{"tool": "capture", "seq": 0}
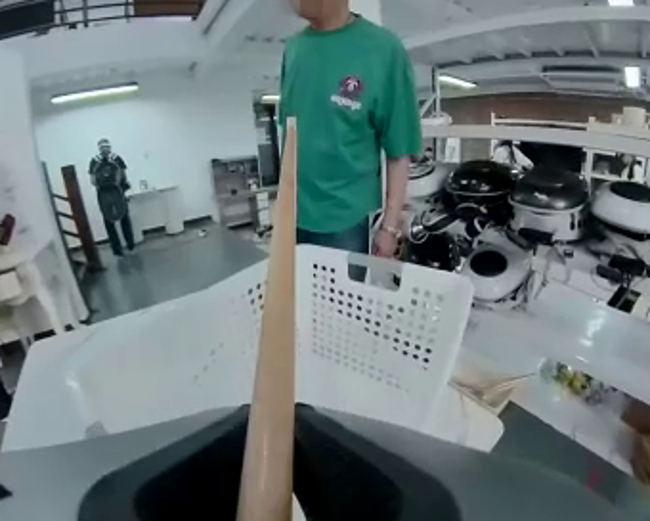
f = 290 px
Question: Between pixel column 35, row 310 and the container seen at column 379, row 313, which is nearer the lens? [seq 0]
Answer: container seen at column 379, row 313

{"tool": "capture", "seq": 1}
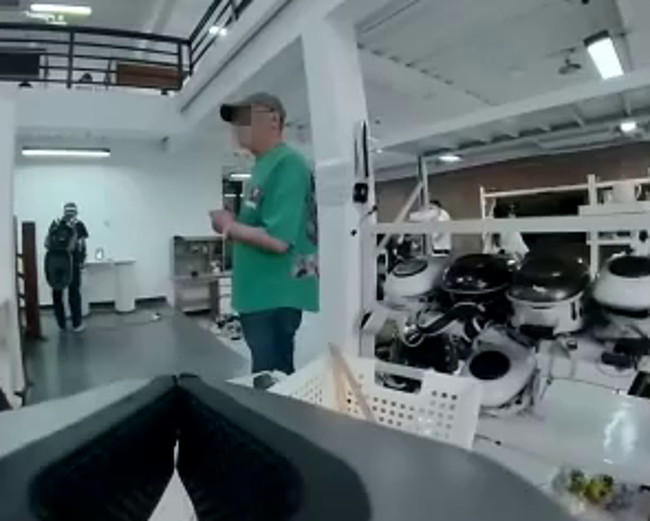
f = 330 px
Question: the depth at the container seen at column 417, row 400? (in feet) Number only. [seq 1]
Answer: 1.8

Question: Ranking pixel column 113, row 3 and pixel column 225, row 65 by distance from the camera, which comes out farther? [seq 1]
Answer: pixel column 113, row 3

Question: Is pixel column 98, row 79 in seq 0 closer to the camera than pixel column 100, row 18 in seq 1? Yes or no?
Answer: yes

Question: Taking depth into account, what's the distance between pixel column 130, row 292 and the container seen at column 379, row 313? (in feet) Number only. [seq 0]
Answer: 8.7

